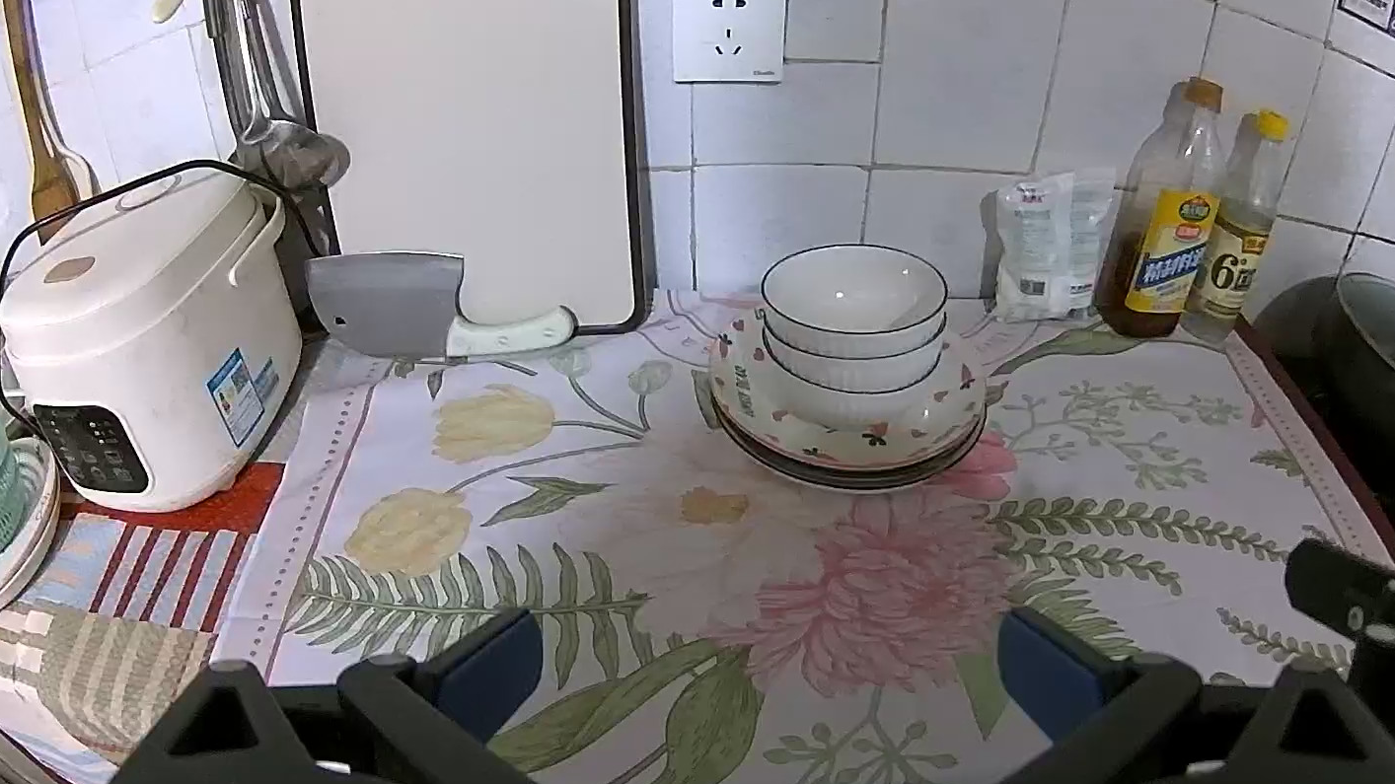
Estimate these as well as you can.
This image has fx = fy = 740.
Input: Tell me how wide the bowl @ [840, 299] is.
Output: Approx. 118 mm
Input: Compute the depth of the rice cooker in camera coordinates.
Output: Approx. 362 mm
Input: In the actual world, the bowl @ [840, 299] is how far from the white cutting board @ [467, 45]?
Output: Approx. 345 mm
